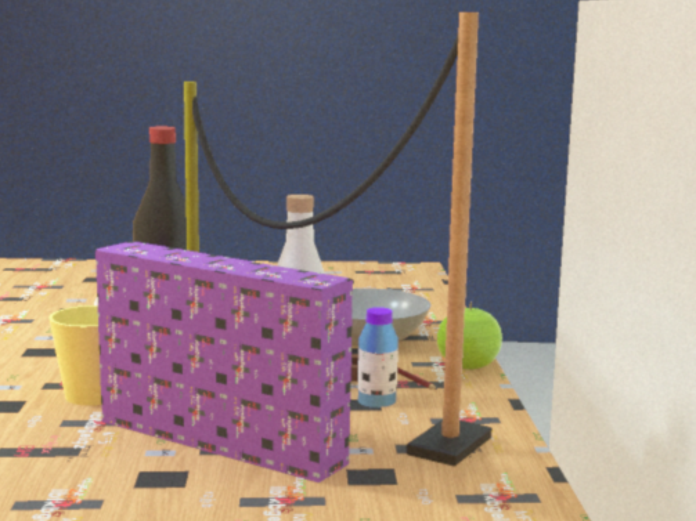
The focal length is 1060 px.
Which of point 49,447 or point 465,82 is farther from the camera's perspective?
point 49,447

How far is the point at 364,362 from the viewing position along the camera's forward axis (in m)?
1.219

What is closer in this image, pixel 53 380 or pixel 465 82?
pixel 465 82

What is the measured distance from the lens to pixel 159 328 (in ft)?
3.595

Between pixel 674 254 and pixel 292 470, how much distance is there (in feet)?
2.117

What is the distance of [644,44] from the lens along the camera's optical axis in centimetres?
153.5

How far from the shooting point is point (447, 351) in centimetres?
108.1

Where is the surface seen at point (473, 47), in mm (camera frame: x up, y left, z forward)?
(203, -120, 1013)

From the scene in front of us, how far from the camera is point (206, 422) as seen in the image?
1.084 m

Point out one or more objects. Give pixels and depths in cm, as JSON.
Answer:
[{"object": "bottle", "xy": [378, 360], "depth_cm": 121.1}, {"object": "box", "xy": [227, 355], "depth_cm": 105.3}]

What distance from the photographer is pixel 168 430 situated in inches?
43.92

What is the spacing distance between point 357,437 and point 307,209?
27.7 centimetres

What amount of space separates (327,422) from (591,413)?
2.918 ft

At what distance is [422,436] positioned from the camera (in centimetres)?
110.0

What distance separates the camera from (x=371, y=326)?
47.80 inches

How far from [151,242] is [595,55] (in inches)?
34.89

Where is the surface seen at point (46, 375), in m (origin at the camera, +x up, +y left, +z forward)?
(-0.141, 0.368, 1.320)
